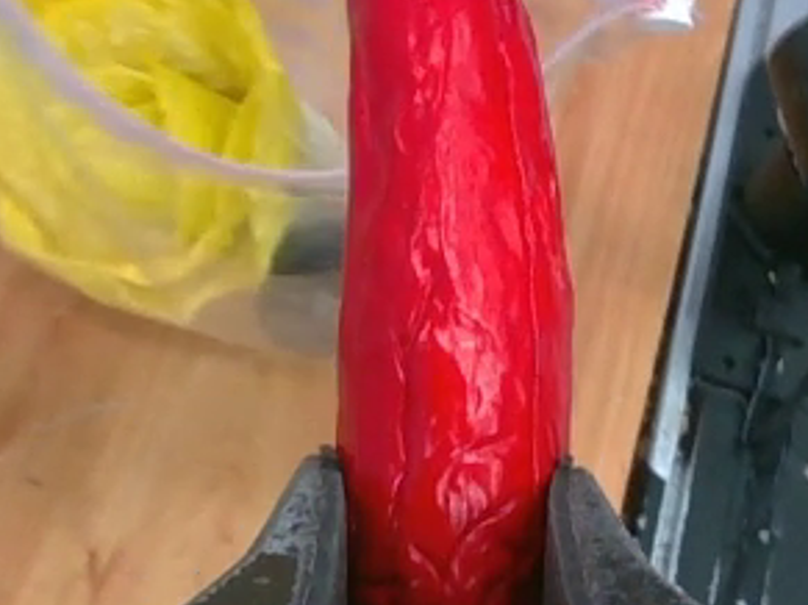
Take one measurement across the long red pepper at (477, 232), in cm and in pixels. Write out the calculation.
Actual span ~ 2.7 cm
Edges: (344, 250), (561, 221)
Apparent span = sqrt((561 - 344)**2 + (250 - 221)**2) = 219 px
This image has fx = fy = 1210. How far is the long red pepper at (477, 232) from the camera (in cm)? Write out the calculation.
Depth = focal length * actual span / apparent span = 1210 * 2.7 / 219 = 14.9 cm
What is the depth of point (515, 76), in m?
0.152
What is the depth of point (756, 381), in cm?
57.5
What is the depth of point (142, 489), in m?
0.500
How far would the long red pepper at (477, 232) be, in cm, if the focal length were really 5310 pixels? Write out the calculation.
Depth = focal length * actual span / apparent span = 5310 * 2.7 / 219 = 65.5 cm
